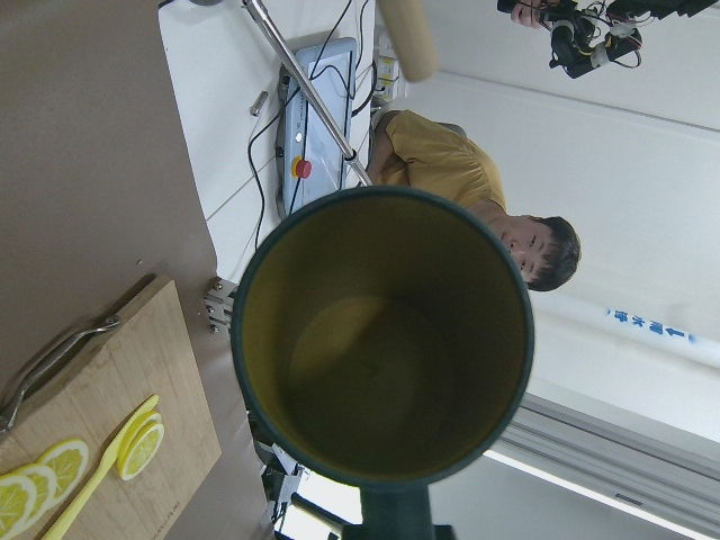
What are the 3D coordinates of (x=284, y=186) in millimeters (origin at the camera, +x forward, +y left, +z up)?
(847, 124, 141)

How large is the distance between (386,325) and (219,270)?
629mm

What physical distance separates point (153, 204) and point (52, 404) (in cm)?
17.7

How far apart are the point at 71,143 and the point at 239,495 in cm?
67.9

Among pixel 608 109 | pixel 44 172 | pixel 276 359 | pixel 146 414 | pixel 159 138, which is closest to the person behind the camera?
pixel 276 359

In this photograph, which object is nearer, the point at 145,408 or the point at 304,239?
the point at 304,239

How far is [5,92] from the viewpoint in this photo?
0.997 feet

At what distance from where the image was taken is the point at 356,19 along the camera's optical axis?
3.149 ft

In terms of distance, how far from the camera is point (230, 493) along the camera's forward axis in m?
0.819

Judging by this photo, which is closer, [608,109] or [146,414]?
[146,414]

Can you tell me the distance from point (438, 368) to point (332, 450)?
4.8cm

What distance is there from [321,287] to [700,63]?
7.654 feet

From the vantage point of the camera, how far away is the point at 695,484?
1.454 ft

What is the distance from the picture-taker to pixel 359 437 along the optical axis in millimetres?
187

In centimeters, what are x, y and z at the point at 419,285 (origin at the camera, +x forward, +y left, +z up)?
(18.4, -2.1, -0.4)

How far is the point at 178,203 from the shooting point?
48.1 cm

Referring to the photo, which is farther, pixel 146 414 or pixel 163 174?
pixel 146 414

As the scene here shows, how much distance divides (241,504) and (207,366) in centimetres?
38.8

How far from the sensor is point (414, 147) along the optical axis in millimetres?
1559

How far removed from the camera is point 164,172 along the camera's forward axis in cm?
45.3

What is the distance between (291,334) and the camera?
0.190m

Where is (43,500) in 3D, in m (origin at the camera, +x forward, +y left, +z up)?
(0.398, 0.243, -0.174)

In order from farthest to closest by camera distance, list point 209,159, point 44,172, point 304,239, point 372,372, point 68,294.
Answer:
1. point 209,159
2. point 68,294
3. point 44,172
4. point 372,372
5. point 304,239
